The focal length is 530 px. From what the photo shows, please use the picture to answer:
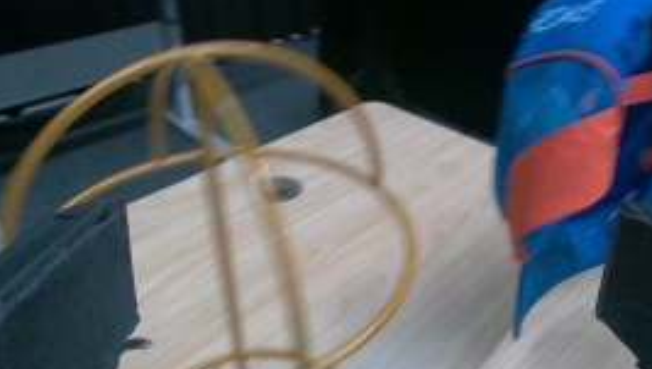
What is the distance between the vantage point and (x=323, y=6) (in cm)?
154.7

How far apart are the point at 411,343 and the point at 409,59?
147.4 cm

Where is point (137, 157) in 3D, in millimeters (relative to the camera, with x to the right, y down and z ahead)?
(-636, -90, 1779)

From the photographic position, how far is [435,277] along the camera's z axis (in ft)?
1.507

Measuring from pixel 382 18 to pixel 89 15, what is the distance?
108.1 cm

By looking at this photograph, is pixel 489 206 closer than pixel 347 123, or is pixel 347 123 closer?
pixel 489 206

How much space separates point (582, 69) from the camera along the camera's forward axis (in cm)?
22.8

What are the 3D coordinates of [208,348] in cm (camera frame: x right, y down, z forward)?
(-8.8, 12.3, 39.1)

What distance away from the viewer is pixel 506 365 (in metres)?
0.381

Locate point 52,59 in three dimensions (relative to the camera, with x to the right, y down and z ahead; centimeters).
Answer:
(-82.5, -37.5, 158.4)

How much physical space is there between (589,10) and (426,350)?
0.257 meters

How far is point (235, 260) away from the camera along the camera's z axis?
0.474m

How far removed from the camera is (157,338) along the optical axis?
398mm

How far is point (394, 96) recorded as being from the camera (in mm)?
1681

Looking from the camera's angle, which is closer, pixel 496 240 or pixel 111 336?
pixel 111 336

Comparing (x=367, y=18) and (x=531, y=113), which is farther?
(x=367, y=18)

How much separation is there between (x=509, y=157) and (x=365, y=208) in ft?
0.983

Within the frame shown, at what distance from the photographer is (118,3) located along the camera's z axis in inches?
77.35

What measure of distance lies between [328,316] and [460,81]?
137.3 centimetres

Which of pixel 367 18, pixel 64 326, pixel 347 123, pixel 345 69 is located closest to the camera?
pixel 64 326

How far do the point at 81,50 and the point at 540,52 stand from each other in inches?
65.76

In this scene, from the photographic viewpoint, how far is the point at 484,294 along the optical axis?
0.441m

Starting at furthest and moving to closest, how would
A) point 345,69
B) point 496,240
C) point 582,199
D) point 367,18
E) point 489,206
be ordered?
point 345,69 → point 367,18 → point 489,206 → point 496,240 → point 582,199
